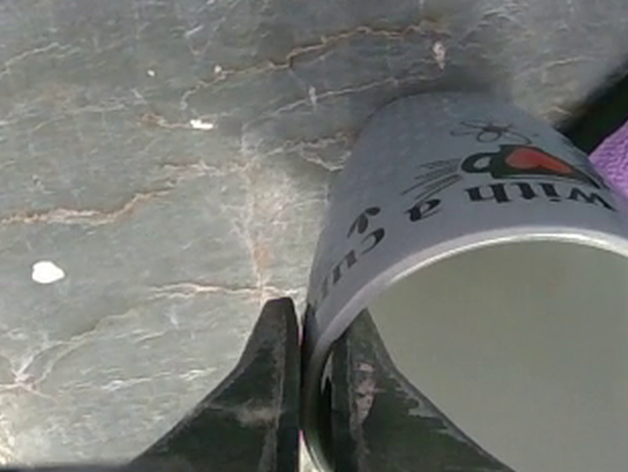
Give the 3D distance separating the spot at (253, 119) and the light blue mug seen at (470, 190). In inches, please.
My estimate is 2.9 in.
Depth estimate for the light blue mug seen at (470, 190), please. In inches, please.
5.2 in.
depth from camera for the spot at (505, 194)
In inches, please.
The spot at (505, 194) sits about 5.1 in away.
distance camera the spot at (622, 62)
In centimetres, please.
Maybe 20.1 cm.
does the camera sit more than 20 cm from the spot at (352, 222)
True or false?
false
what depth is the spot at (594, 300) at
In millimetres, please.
I'd say 161 mm.
